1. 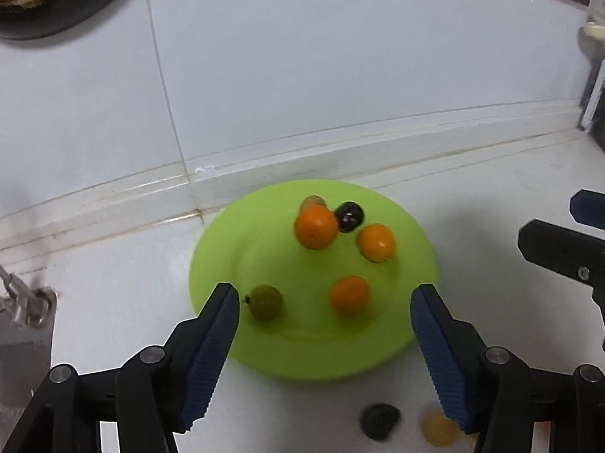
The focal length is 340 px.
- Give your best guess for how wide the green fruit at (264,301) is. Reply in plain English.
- 3.0 centimetres wide.
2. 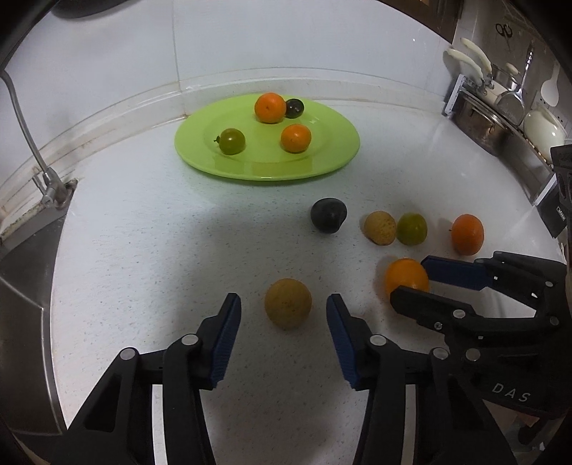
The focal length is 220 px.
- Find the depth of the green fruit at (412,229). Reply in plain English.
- Maybe 15.5 centimetres.
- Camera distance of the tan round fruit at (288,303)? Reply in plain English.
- Roughly 11.4 centimetres from the viewpoint.
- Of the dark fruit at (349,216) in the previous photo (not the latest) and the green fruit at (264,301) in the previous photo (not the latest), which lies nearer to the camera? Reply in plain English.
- The nearer one is the green fruit.
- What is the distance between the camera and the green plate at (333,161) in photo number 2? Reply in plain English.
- 19.6 centimetres.
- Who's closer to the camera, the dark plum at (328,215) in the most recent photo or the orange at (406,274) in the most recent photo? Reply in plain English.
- The orange, it seems.
